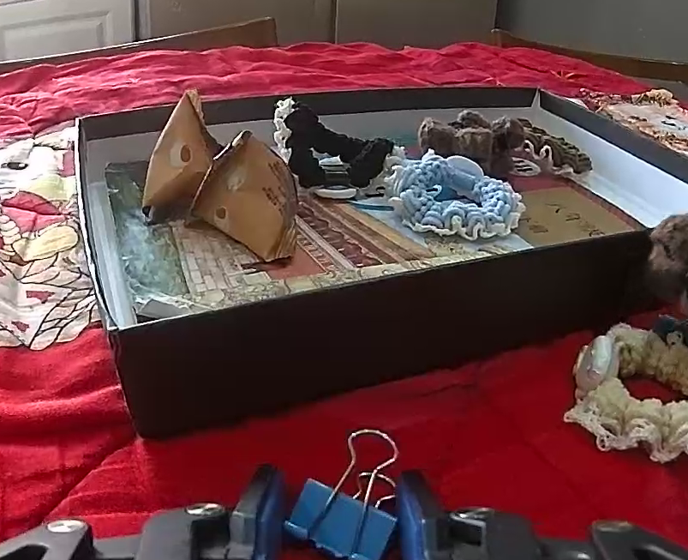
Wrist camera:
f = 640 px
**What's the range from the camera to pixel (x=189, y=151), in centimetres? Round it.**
29 cm.

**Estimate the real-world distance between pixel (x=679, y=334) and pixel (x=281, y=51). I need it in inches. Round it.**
Close to 21 in.

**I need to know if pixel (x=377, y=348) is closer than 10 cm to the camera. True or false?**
False.

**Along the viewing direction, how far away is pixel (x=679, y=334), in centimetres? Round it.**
About 21 cm from the camera.

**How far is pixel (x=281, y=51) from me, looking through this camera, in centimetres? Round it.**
I'd estimate 64 cm.

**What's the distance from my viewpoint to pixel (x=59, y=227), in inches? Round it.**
I'd say 12 in.

